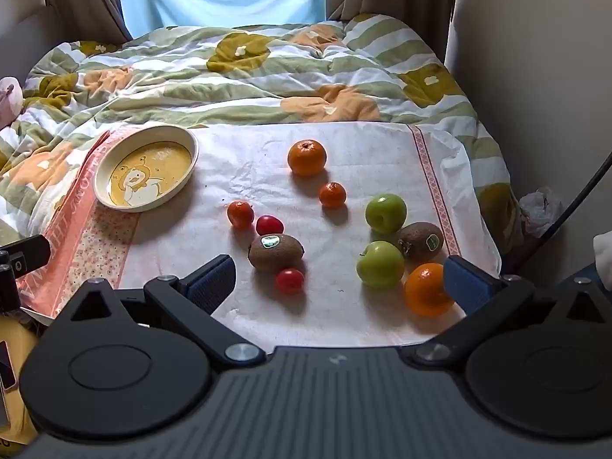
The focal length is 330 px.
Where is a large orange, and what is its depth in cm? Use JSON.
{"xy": [424, 295], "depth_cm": 32.5}
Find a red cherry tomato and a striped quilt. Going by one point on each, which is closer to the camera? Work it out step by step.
Red cherry tomato: at (289, 281), depth ~ 35.8 cm
Striped quilt: at (366, 67), depth ~ 102.8 cm
Compare the depths: 35.8 < 102.8
Closer: red cherry tomato
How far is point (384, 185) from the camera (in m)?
0.494
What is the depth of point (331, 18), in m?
1.414
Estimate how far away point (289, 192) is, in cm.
48.0
